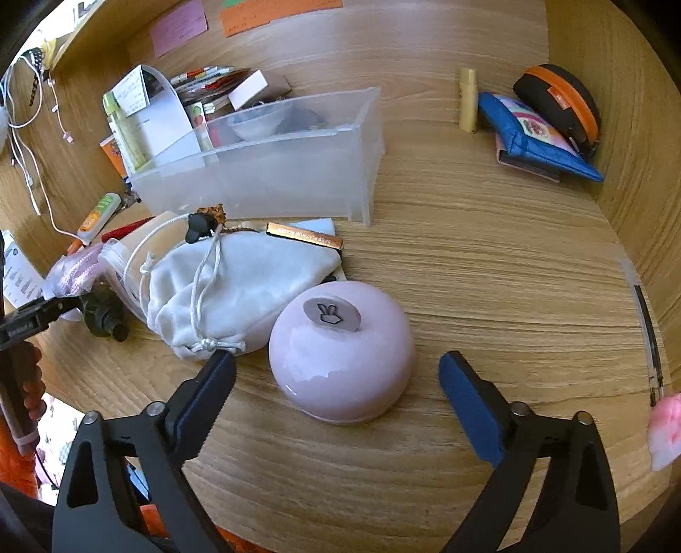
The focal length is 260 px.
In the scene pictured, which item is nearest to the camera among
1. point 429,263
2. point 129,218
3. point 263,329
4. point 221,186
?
point 263,329

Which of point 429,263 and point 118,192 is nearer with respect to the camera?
point 429,263

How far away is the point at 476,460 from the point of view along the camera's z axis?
0.084 metres

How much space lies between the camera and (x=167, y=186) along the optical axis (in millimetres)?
207

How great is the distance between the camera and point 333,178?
0.171 m

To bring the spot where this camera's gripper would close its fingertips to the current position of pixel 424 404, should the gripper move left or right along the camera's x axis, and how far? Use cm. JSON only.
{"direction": "right", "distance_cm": 4.0}

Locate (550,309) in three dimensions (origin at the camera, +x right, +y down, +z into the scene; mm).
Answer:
(133, 16, 122)

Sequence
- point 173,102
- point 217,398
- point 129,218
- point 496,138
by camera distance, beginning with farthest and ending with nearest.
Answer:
1. point 129,218
2. point 173,102
3. point 496,138
4. point 217,398

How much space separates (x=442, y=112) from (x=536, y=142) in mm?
210

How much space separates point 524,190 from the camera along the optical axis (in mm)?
202

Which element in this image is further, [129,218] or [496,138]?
[129,218]

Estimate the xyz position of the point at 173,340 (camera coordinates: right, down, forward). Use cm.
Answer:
(-7.8, 2.8, 10.7)

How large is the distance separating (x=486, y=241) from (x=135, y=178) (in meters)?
0.333

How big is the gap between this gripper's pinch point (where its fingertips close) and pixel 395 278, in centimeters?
6.1

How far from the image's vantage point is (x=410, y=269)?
16.1 cm

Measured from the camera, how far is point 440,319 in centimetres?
13.5

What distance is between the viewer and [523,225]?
17.1cm

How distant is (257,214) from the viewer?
0.218 m

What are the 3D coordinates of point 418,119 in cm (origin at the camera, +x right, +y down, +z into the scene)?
(13.4, -26.4, 35.1)

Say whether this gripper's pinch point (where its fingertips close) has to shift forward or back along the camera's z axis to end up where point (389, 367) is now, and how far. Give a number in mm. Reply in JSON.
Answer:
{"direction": "back", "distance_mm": 38}

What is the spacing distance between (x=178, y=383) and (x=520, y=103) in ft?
1.461

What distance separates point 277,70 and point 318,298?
0.438 meters

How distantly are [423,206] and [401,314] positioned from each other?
12.9 centimetres

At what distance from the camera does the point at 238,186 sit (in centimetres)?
19.6

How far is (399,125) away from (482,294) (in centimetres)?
32.2

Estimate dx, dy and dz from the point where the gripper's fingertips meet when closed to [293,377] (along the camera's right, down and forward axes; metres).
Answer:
(-0.017, -0.001, -0.037)

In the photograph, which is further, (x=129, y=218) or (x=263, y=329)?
(x=129, y=218)
